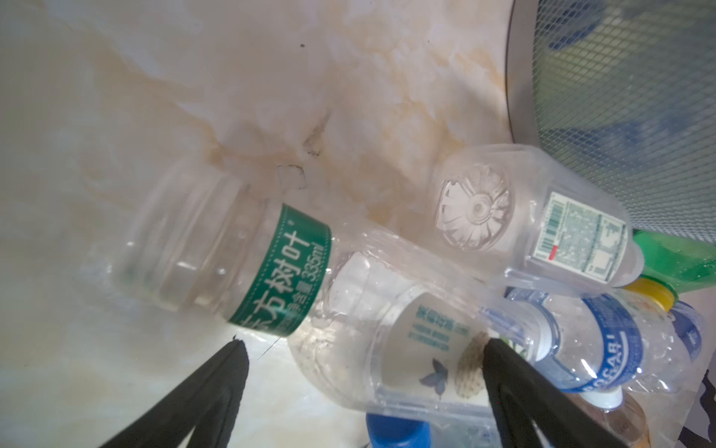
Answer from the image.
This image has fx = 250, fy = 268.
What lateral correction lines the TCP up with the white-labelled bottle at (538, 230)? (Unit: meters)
right 0.072 m

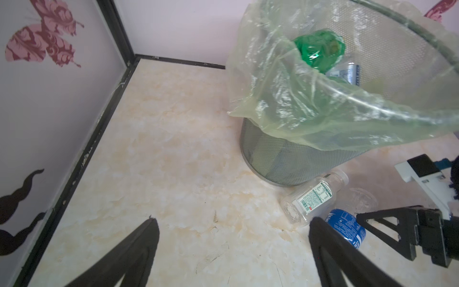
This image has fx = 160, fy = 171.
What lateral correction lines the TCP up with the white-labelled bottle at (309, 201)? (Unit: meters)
right 0.155 m

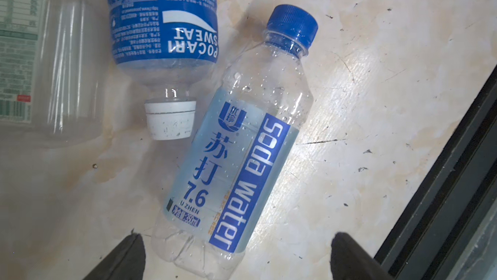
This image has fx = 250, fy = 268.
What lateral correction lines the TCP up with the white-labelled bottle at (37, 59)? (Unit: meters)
left 0.098 m

